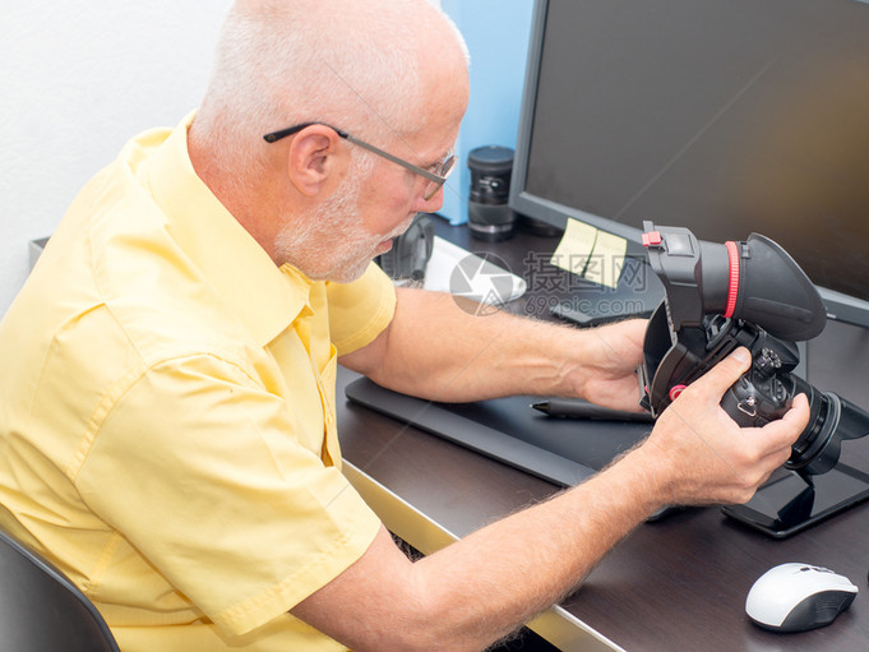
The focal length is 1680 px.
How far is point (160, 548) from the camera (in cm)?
125.6
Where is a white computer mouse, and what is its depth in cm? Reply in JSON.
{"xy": [798, 597], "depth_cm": 131.7}
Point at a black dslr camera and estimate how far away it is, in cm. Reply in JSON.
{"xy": [745, 319], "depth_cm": 137.7}
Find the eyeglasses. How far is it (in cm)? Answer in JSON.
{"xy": [424, 172], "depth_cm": 139.5}
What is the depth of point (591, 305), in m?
1.796
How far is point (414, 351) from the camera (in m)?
1.645
